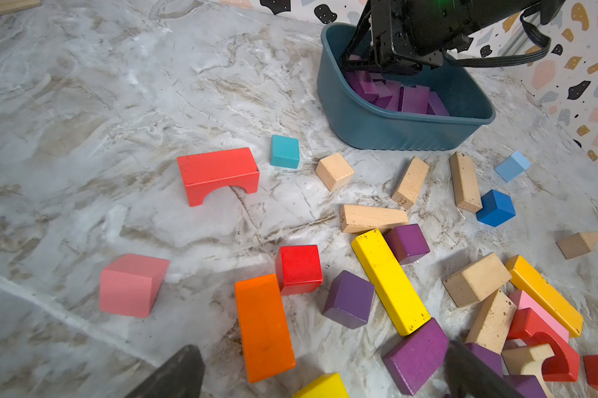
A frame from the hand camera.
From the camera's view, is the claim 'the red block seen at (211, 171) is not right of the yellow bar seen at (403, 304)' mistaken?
No.
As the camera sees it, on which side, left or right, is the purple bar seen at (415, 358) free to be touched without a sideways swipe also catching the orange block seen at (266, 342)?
Right.
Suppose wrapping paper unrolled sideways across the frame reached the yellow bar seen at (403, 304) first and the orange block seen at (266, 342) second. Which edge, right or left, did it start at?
Right.
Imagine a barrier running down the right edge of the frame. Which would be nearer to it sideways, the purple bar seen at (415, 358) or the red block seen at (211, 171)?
The purple bar.
